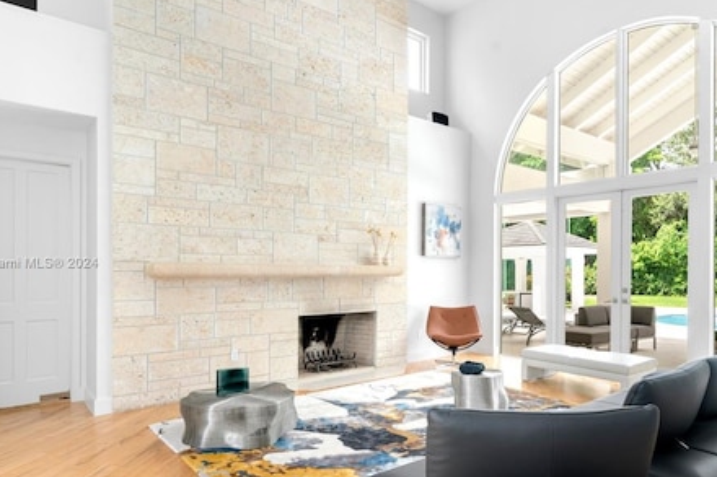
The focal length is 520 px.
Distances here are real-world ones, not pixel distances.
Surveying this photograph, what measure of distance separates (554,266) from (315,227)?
3.13m

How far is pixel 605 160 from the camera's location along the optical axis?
6131 mm

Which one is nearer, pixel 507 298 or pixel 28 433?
pixel 28 433

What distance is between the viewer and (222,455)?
3524mm

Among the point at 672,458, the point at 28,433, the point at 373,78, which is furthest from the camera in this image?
the point at 373,78

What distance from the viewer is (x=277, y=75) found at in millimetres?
5784

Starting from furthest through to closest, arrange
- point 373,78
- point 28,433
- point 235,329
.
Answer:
point 373,78 > point 235,329 > point 28,433

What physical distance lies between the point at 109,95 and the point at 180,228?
50.2 inches

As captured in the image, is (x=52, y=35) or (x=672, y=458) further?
(x=52, y=35)

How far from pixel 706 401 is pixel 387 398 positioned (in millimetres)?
2829

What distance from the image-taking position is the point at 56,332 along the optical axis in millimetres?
5231

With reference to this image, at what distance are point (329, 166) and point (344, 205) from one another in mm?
474

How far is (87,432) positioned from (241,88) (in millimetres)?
3413

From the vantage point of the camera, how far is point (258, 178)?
556 centimetres

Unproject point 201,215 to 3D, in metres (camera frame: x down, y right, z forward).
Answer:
(-0.21, -1.47, 5.20)

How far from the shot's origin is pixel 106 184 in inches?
190

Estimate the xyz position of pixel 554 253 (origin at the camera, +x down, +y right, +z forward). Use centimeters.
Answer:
(19, 256, 660)

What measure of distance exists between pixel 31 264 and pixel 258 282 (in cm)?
199

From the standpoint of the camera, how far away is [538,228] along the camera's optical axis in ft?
22.5

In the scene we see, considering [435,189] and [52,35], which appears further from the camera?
[435,189]

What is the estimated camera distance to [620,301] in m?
5.82

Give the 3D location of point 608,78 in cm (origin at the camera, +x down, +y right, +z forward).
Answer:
(-193, 303, 617)

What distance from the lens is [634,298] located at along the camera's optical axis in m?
5.70
